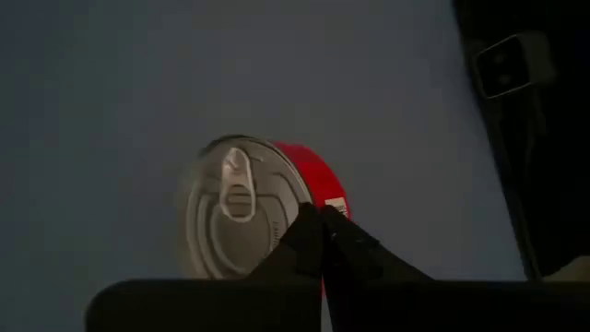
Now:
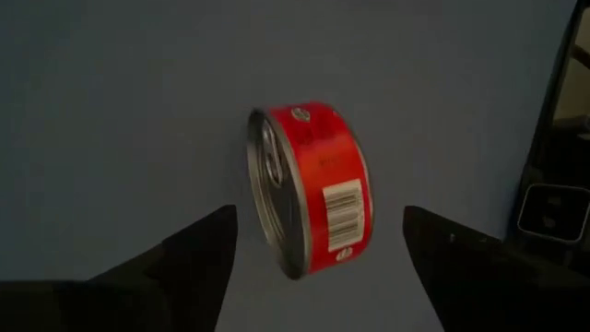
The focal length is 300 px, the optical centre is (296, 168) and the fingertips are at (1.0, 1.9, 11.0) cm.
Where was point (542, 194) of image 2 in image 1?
[489, 57]
